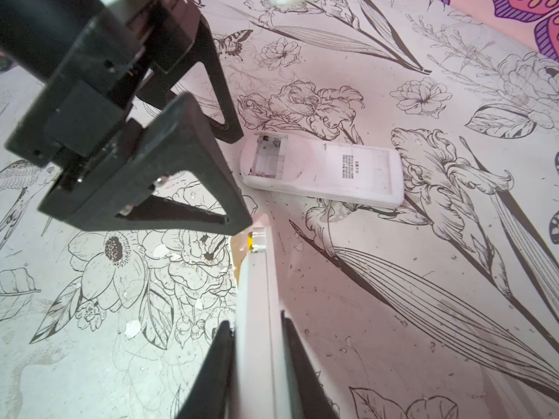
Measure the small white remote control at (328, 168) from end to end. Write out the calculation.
Physical size ~ 14.7 cm
Opposite edges: (241, 155), (403, 180)
Size in the image = sqrt((403 - 241)**2 + (180 - 155)**2) = 164 px
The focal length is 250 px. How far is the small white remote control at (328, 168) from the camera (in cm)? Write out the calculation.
Distance from the camera = focal length * physical size / size in the image = 250 * 14.7 / 164 = 22.4 cm
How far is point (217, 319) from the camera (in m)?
0.189
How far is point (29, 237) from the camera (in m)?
0.228
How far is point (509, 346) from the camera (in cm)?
17.1
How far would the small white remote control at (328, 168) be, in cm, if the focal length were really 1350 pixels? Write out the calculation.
Distance from the camera = focal length * physical size / size in the image = 1350 * 14.7 / 164 = 121.0 cm
